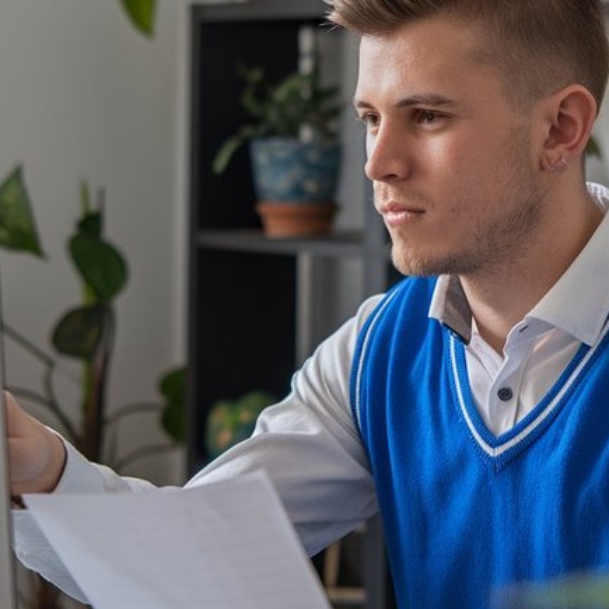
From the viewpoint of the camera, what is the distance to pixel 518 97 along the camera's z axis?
1.68 m

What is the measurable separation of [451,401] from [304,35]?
2186 millimetres

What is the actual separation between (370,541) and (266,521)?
2.22 meters

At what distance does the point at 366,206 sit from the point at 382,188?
5.04ft

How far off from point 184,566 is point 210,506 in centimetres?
5

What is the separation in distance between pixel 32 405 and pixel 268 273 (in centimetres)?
58

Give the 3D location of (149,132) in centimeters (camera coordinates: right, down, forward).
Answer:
(-35, -39, 392)

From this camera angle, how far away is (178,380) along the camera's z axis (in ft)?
12.4

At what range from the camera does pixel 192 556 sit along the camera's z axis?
970mm

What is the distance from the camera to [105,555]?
3.33ft

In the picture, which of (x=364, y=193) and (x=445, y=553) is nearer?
(x=445, y=553)

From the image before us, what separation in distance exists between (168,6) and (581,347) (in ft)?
8.16

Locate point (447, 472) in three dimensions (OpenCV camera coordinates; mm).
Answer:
(138, 163, 1683)

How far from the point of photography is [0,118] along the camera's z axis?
3.69 meters

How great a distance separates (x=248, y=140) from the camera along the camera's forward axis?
3.66 metres

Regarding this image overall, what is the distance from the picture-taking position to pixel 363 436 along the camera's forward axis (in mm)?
1821

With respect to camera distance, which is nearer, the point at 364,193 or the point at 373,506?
the point at 373,506

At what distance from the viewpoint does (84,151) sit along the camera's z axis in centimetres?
381

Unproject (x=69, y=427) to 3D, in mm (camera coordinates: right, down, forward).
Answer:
(-493, 259, 3678)

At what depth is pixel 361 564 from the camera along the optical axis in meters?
3.49

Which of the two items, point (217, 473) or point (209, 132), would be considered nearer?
point (217, 473)
